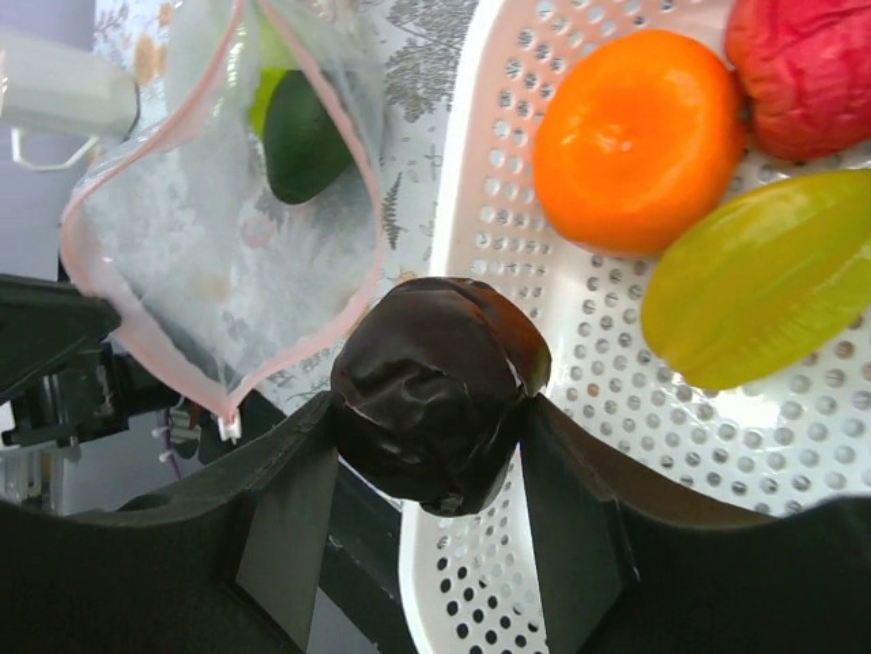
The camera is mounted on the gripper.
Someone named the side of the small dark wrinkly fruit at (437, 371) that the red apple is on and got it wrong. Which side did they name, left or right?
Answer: Left.
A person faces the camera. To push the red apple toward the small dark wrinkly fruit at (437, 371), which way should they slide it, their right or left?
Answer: Right.
